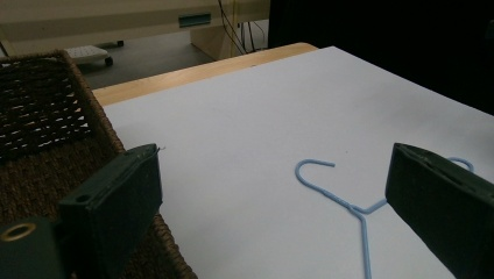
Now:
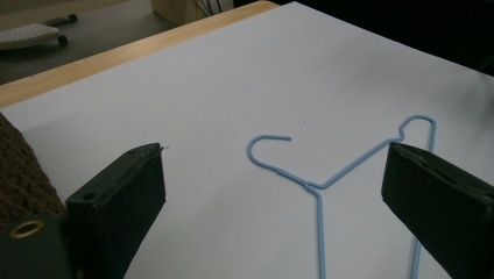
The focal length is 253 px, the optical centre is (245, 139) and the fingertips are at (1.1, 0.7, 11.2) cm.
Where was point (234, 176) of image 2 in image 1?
[284, 192]
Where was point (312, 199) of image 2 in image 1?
[357, 221]
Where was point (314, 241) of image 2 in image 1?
[360, 260]
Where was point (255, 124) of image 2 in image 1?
[301, 149]
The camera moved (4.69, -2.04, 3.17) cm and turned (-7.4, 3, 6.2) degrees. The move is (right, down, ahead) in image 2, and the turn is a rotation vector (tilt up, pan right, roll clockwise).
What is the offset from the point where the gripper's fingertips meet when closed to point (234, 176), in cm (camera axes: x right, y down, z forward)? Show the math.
Match in image 1: (284, 192)
Lens distortion: small
Corrected for the turn = (284, 192) rotated by (7.4, -3, -6.2) degrees = (274, 155)
Disparity in x = 274 - 234 = 40 px
Pixels from centre = 274 - 245 = 29 px
Depth = (focal length × move right - pixels from centre × move ahead) / disparity = (253 × 4.69 - 29 × 3.17) / 40 = (1186.57 - 91.93) / 40 = 1094.64 / 40 = 27.4 cm
Right of the camera = (x - centre x) × depth / focal length = (234 - 245) × 27.4 / 253 = -1.2 cm
Down from the camera = (y - centre y) × depth / focal length = (176 - 139) × 27.4 / 253 = 4.0 cm
Offset = (right, down, depth) - fingertips = (-1.2, 4.0, 27.4) - (1.1, 0.7, 11.2) = (-2.3, 3.3, 16.2) cm
Would closing now pinch that exact spot? no
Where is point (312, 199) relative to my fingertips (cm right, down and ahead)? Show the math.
Match in image 1: (357, 221)
Lens distortion: small
Corrected for the turn = (357, 221) rotated by (7.4, -3, -6.2) degrees = (345, 174)
Disparity in x = 345 - 312 = 33 px
Pixels from centre = 345 - 245 = 100 px
Depth = (focal length × move right - pixels from centre × move ahead) / disparity = (253 × 4.69 - 100 × 3.17) / 33 = (1186.57 - 317) / 33 = 869.57 / 33 = 26.4 cm
Right of the camera = (x - centre x) × depth / focal length = (312 - 245) × 26.4 / 253 = 7.0 cm
Down from the camera = (y - centre y) × depth / focal length = (199 - 139) × 26.4 / 253 = 6.3 cm
Offset = (right, down, depth) - fingertips = (7.0, 6.3, 26.4) - (1.1, 0.7, 11.2) = (5.9, 5.6, 15.2) cm
Would closing now pinch that exact spot? no
